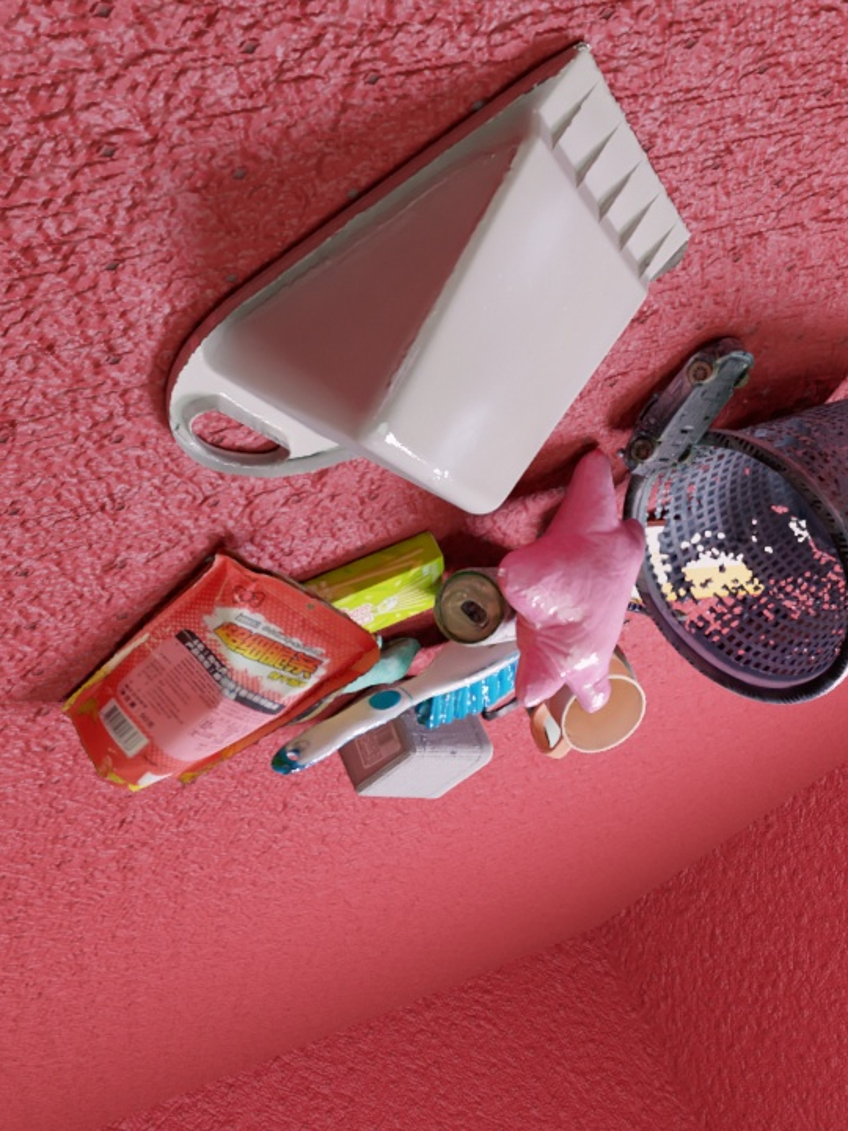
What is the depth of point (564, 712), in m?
1.41
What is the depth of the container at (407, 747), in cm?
130.6
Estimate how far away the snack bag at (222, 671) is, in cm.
96.5
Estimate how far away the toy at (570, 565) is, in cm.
104.8
